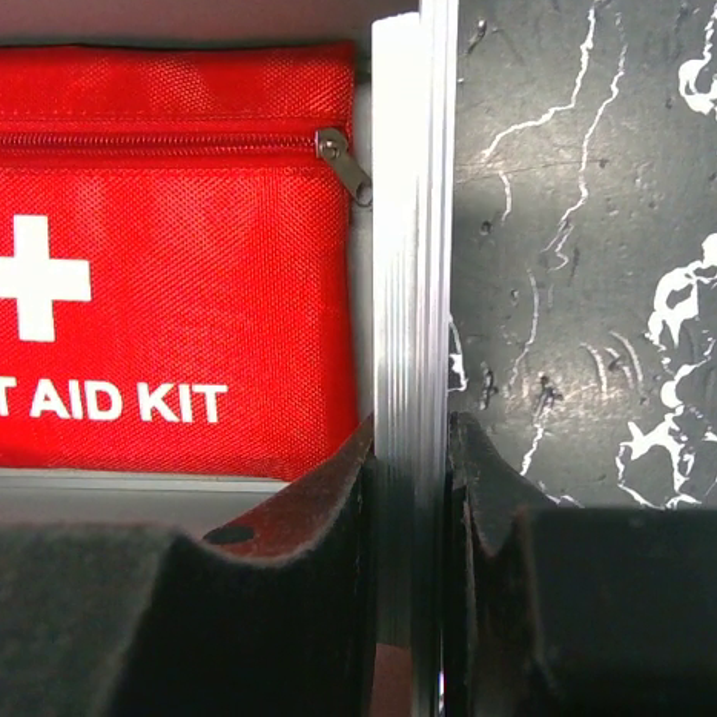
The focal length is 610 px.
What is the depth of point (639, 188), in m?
0.204
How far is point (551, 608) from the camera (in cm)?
3.1
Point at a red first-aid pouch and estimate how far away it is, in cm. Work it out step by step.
Pixel: (154, 321)
Edges: (161, 52), (161, 470)
Size in the image = 470 - 52 = 418 px
Real size ≈ 12.7 cm
Depth = focal length × real size / size in the image = 610 × 12.7 / 418 = 18.5 cm
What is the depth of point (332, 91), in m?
0.172
